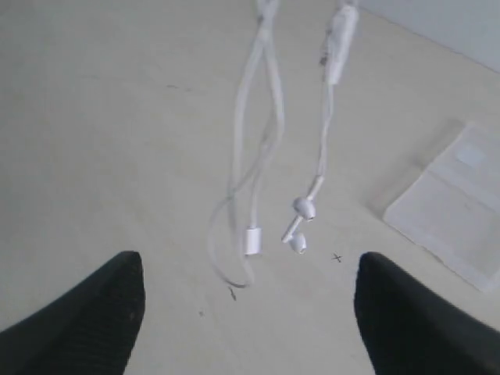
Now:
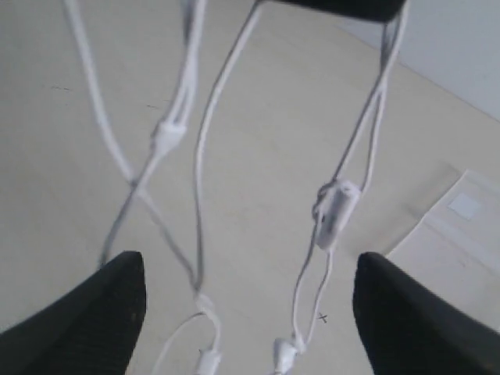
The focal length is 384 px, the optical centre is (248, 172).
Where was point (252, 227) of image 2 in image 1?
[269, 185]
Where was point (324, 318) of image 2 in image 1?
[339, 258]
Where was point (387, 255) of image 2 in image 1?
[394, 202]
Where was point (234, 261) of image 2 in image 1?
[255, 214]
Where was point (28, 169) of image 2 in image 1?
[67, 146]
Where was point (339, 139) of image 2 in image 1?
[347, 103]
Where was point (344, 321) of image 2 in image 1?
[356, 259]
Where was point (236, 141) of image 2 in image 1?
[250, 111]
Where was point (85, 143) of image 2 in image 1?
[114, 121]
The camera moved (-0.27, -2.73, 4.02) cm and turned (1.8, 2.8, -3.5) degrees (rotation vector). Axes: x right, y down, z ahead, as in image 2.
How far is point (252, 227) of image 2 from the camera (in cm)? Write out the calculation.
Match in image 1: (269, 185)
Lens distortion: small
With the camera's turn undone = (269, 185) rotated by (-1.8, -2.8, 3.5) degrees = (249, 198)
Shift in y = 198 − 227 = -29 px
Pixels from centre = 198 − 172 = 26 px
Depth = (focal length × move down − pixels from centre × move ahead) ÷ shift = (384 × (-2.73) − 26 × 4.02) ÷ (-29) = (-1048.32 − 104.52) ÷ (-29) = -1152.84 ÷ (-29) = 39.8 cm
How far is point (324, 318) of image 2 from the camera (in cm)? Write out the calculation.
Match in image 1: (339, 258)
Lens distortion: small
With the camera's turn undone = (339, 258) rotated by (-1.8, -2.8, 3.5) degrees = (314, 275)
Shift in y = 275 − 318 = -43 px
Pixels from centre = 275 − 172 = 103 px
Depth = (focal length × move down − pixels from centre × move ahead) ÷ shift = (384 × (-2.73) − 103 × 4.02) ÷ (-43) = (-1048.32 − 414.06) ÷ (-43) = -1462.38 ÷ (-43) = 34.0 cm
